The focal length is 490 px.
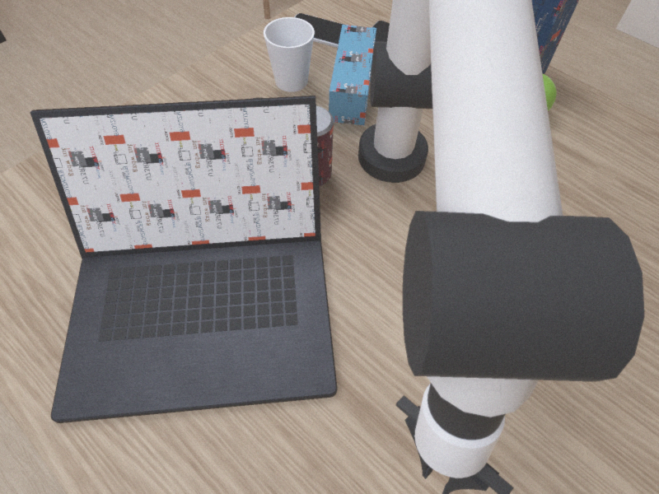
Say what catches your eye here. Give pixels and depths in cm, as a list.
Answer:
- cup [289, 58]: 86.5 cm
- laptop [191, 256]: 72.2 cm
- box [352, 75]: 86.0 cm

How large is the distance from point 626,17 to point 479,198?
2659mm

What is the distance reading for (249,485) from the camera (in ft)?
1.87

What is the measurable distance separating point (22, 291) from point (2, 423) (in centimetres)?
88.5

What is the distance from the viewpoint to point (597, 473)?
0.58 m

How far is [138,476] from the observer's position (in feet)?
1.88

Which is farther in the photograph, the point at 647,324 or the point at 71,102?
the point at 71,102

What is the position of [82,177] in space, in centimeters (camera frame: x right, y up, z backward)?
(-32.7, 9.2, -65.1)

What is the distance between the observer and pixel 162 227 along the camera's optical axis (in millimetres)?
703

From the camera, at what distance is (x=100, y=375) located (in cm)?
62.3

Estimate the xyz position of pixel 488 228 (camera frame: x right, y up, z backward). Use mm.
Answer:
(77, 9, -238)

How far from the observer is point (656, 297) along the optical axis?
71.4 cm

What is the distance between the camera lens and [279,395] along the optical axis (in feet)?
2.02

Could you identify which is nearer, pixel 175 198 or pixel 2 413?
pixel 175 198

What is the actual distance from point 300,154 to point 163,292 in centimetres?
27.1

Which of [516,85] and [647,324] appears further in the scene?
[647,324]

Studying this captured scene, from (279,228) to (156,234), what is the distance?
0.18 meters

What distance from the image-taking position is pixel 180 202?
685mm
